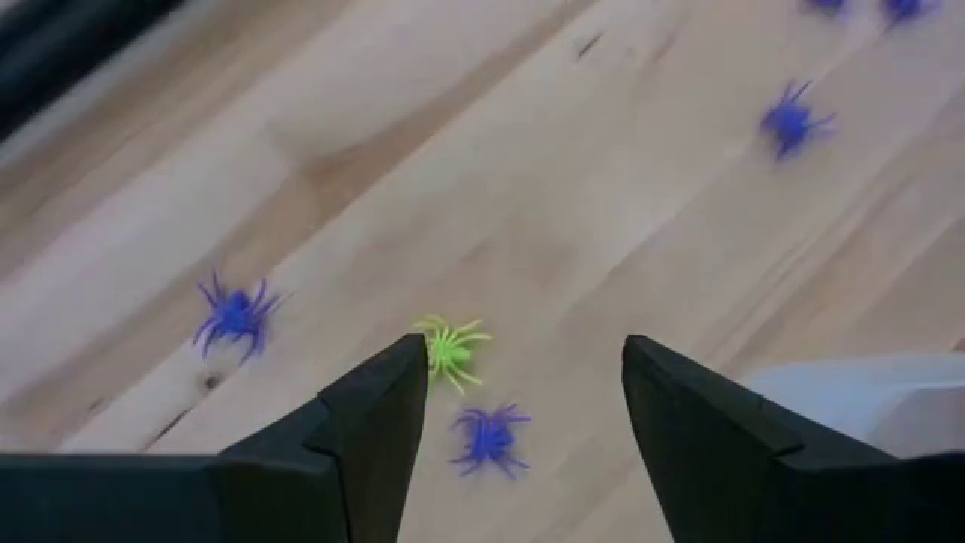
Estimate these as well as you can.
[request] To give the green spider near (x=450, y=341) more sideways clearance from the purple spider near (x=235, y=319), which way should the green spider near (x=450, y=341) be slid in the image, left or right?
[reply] Right
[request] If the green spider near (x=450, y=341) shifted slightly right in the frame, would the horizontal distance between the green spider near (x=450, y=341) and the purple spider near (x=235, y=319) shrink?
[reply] No
